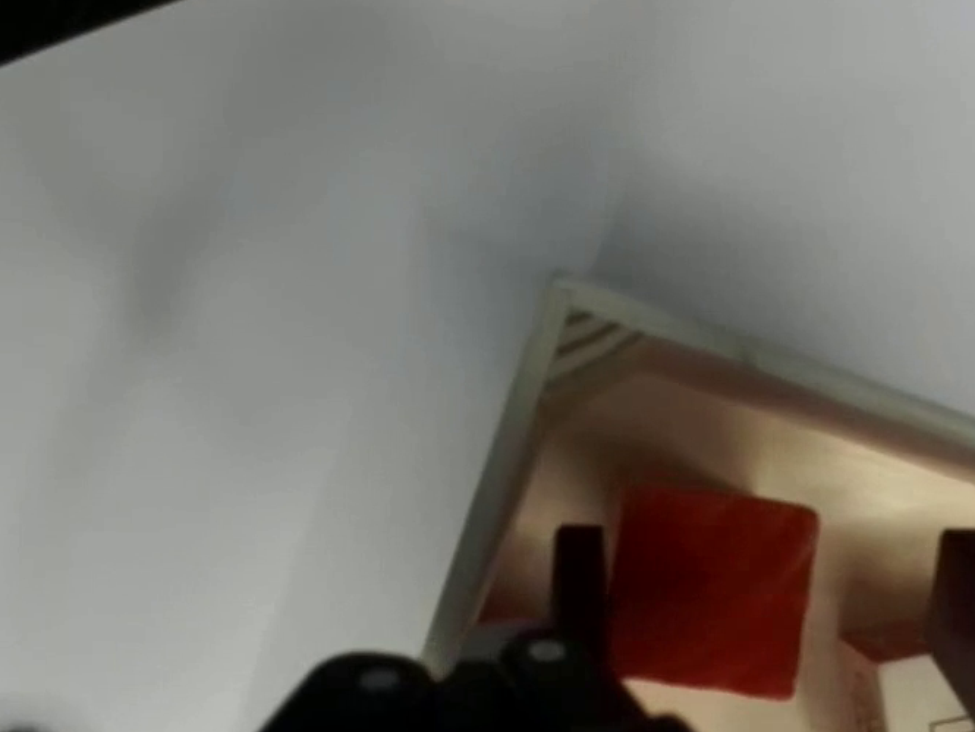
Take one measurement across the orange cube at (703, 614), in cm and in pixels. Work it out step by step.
Actual size ≈ 3.3 cm
Edge pixels: (693, 689), (722, 490)
Size in pixels = sqrt((722 - 693)^2 + (689 - 490)^2) = 201 px
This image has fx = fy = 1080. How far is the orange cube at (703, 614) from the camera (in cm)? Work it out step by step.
Depth = focal length * actual size / size in pixels = 1080 * 3.3 / 201 = 17.7 cm
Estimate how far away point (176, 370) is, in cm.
22.3
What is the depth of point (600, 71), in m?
0.22
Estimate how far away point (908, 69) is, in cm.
22.1
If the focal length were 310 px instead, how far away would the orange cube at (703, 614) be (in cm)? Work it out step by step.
Depth = focal length * actual size / size in pixels = 310 * 3.3 / 201 = 5.1 cm
